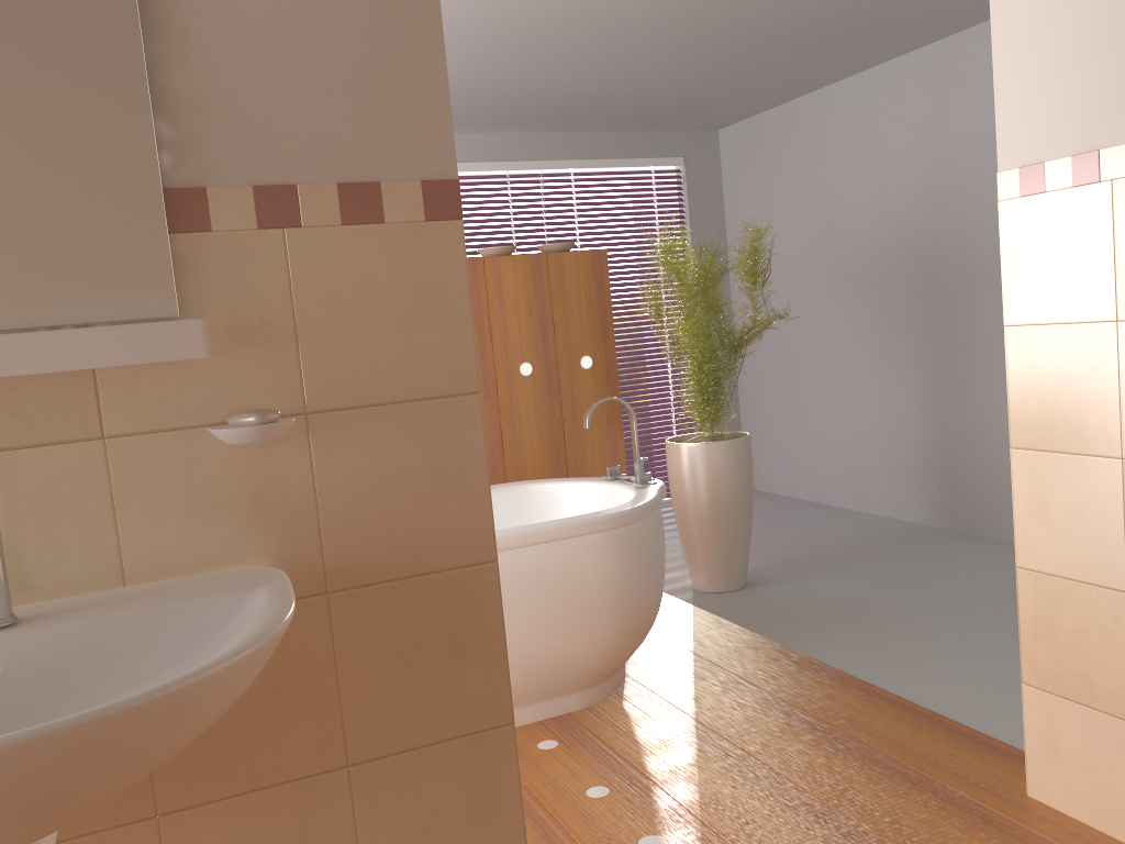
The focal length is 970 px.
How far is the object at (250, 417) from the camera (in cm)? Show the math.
Endpoints: (226, 421), (280, 414)
Actual size ≈ 7.5 cm
Size in the image = sqrt((280 - 226)^2 + (421 - 414)^2) = 54 px
Distance from the camera = focal length * actual size / size in the image = 970 * 7.5 / 54 = 134.7 cm
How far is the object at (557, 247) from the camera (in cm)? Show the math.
Endpoints: (538, 249), (575, 245)
Actual size ≈ 16.1 cm
Size in the image = sqrt((575 - 538)^2 + (249 - 245)^2) = 37 px
Distance from the camera = focal length * actual size / size in the image = 970 * 16.1 / 37 = 422.1 cm
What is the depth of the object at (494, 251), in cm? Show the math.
Endpoints: (478, 252), (515, 249)
Actual size ≈ 15.7 cm
Size in the image = sqrt((515 - 478)^2 + (252 - 249)^2) = 37 px
Distance from the camera = focal length * actual size / size in the image = 970 * 15.7 / 37 = 411.6 cm
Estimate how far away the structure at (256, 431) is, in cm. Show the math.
Endpoints: (208, 431), (294, 420)
Actual size ≈ 12.0 cm
Size in the image = sqrt((294 - 208)^2 + (431 - 420)^2) = 87 px
Distance from the camera = focal length * actual size / size in the image = 970 * 12.0 / 87 = 133.8 cm
